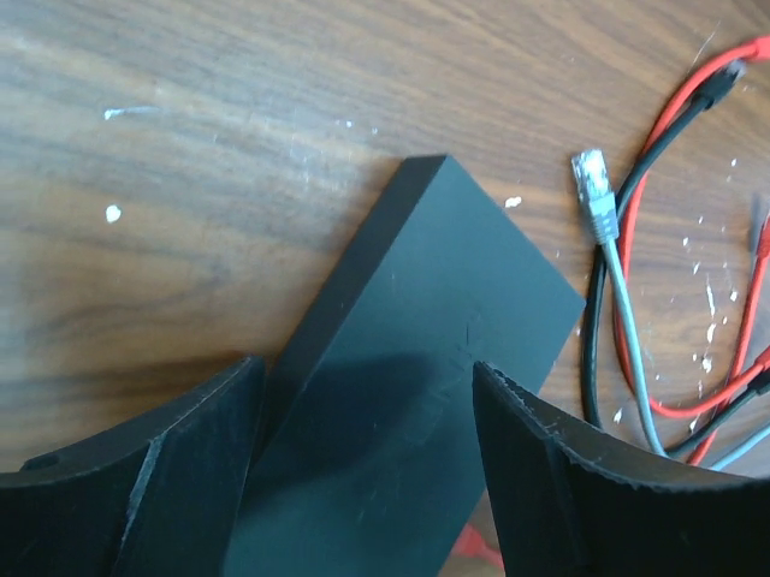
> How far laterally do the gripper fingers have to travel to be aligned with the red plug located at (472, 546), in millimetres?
Maybe 48 millimetres to the right.
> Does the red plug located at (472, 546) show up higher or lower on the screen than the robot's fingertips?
In the frame, the red plug located at (472, 546) appears lower than the robot's fingertips.
